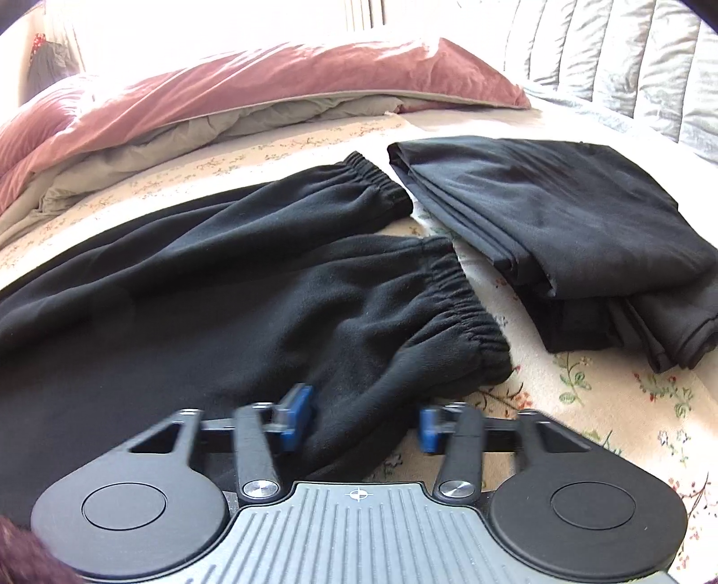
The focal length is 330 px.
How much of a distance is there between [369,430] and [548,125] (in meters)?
0.730

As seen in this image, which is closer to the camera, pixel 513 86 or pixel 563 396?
pixel 563 396

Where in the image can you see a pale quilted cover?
[628,63]

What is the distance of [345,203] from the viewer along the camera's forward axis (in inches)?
10.40

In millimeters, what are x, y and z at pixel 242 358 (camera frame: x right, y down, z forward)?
(-64, 26, 172)

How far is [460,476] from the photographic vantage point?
61 mm

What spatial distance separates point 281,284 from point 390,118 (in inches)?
18.73

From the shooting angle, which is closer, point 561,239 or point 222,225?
point 561,239

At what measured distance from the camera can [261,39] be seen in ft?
5.568

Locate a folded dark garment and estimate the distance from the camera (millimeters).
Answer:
[561,216], 193 millimeters

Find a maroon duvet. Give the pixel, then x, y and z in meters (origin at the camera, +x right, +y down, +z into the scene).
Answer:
(251,86), at (-0.208, -0.430, 0.511)

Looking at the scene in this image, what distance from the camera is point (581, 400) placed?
14.6 cm

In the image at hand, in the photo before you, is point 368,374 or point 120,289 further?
point 120,289

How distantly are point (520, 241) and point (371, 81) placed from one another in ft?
1.920

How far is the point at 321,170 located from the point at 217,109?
0.399 m

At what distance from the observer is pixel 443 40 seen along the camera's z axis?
0.606 metres

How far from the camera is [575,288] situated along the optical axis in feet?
0.463

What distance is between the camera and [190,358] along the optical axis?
17.7 cm

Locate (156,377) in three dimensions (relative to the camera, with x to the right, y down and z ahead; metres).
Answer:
(-0.111, 0.036, 0.156)

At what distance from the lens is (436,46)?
23.20 inches
